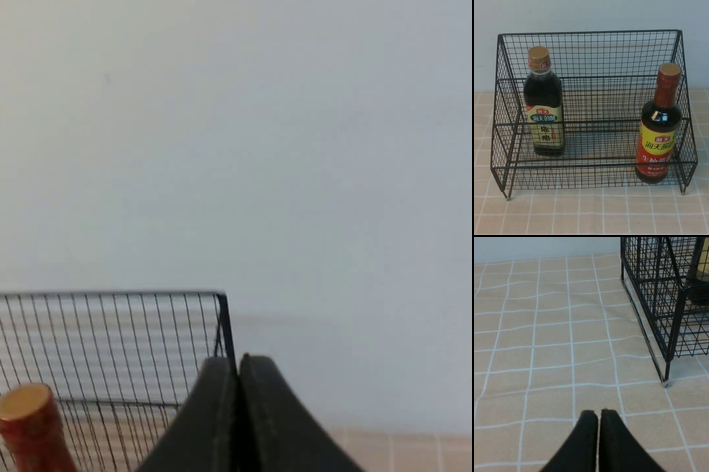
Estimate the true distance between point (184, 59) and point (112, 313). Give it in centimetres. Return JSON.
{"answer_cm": 28.4}
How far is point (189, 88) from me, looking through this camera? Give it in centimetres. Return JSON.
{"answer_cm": 49.5}
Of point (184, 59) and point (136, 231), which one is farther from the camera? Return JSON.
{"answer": "point (136, 231)"}
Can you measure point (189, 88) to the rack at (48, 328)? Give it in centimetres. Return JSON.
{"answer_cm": 32.4}
